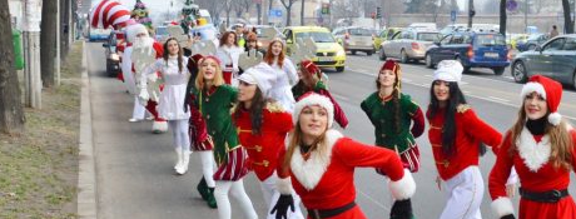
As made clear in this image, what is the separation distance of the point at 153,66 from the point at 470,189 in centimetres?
795

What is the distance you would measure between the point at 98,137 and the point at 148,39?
1.72 metres

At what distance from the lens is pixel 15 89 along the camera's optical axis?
13162 millimetres

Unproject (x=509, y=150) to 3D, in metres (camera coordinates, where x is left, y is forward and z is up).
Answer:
(-1.22, 5.58, -0.23)

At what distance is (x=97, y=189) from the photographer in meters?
10.8

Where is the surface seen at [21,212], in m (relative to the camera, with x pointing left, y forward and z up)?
(2.32, 8.64, -0.89)

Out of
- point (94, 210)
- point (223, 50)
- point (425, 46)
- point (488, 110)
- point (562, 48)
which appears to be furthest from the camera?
point (425, 46)

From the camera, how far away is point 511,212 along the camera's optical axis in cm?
541

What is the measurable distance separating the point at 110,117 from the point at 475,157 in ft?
40.4

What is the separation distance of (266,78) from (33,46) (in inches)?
415

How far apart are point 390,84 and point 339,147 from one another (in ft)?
9.13

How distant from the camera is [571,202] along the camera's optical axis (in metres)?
5.43

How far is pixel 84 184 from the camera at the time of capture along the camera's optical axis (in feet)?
34.1

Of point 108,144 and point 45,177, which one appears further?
point 108,144

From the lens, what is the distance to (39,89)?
17.1 m

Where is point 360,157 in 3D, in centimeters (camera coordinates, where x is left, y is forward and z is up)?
(-36, 504, -24)

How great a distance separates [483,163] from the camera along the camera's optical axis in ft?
41.9

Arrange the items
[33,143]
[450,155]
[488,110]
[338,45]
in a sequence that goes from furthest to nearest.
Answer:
[338,45] > [488,110] > [33,143] > [450,155]

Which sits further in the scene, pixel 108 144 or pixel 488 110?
pixel 488 110

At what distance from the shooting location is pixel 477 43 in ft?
110

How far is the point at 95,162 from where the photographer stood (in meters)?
12.8

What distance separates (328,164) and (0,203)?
469 centimetres

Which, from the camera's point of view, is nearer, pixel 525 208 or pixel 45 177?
pixel 525 208
